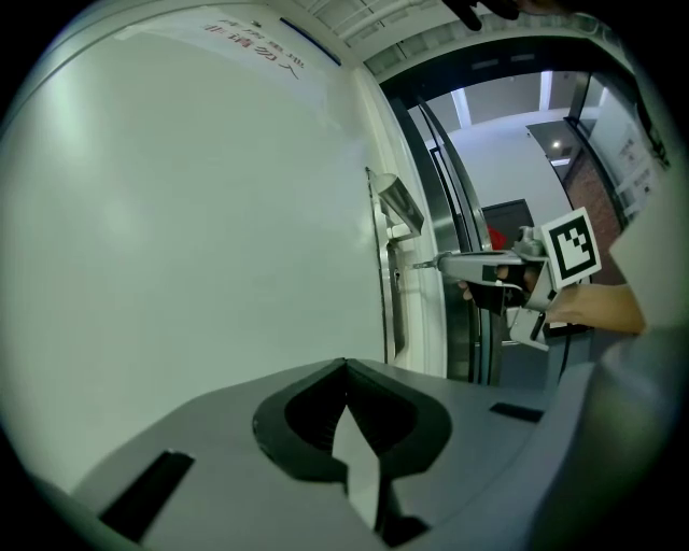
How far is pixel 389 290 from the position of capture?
224 millimetres

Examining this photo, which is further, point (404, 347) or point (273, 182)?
point (404, 347)

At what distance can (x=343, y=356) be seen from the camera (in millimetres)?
149

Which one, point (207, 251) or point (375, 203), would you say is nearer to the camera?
point (207, 251)

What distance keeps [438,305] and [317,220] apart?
0.965 ft

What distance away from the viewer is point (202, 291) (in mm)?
73

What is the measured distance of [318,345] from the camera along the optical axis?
0.420 ft

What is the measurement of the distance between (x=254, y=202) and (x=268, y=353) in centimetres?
10.5

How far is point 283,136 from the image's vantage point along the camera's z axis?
12.8cm

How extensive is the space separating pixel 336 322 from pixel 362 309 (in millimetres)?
45

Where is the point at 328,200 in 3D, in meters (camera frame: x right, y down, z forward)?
(-0.015, -0.083, 0.167)

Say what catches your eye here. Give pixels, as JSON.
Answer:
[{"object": "key", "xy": [425, 265]}]

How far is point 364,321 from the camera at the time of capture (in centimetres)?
18.2

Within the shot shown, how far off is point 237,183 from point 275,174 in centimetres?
3.6

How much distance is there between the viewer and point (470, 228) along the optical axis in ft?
1.673

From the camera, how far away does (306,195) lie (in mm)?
143

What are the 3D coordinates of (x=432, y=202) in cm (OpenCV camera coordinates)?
(33.6, -27.6, 53.1)

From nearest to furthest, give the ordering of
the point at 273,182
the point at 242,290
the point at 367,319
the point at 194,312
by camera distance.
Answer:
the point at 194,312 → the point at 242,290 → the point at 273,182 → the point at 367,319
